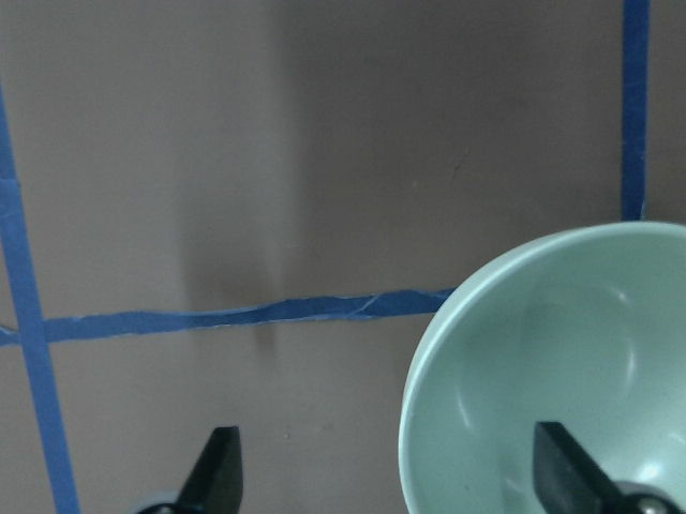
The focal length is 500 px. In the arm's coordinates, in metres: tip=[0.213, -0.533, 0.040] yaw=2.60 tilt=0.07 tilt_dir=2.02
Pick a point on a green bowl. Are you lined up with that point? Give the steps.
Green bowl: at (565, 331)
Going straight down, the gripper lands at: (371, 384)
Offset right in the picture ≈ 0.074 m
Offset up in the picture ≈ 0.023 m
Picture right, in the arm's axes = (cos(yaw), sin(yaw)) = (cos(2.60), sin(2.60)) = (-0.857, 0.516)
Picture up, in the arm's axes = (-sin(yaw), cos(yaw)) = (-0.516, -0.857)
Move = offset right × picture right + offset up × picture up = 0.074 × (-0.857, 0.516) + 0.023 × (-0.516, -0.857) = (-0.075, 0.018) m
Target = tip + move = (0.213, -0.533) + (-0.075, 0.018) = (0.138, -0.515) m
Length of the move = √((-0.075)² + 0.018²) = 0.077 m
Lined up (within 0.02 m)? 0.077 ≥ 0.02, so no
